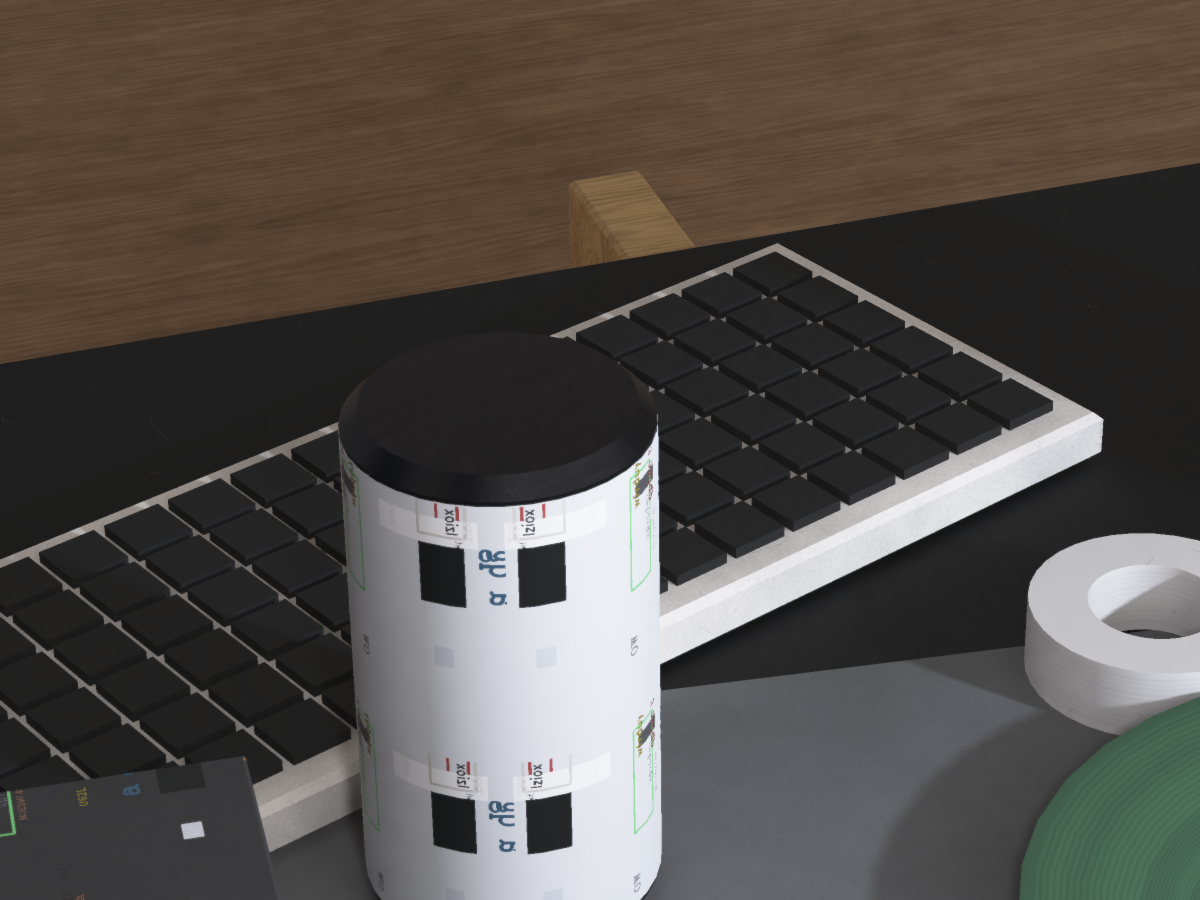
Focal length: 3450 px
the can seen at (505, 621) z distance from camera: 70.0 centimetres.
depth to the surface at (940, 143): 313.8 centimetres.
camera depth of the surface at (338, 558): 85.8 centimetres.
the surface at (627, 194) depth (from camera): 257.9 centimetres.
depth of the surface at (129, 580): 84.7 centimetres.
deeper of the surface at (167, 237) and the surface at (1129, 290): The surface at (167, 237).
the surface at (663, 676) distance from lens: 84.0 centimetres.
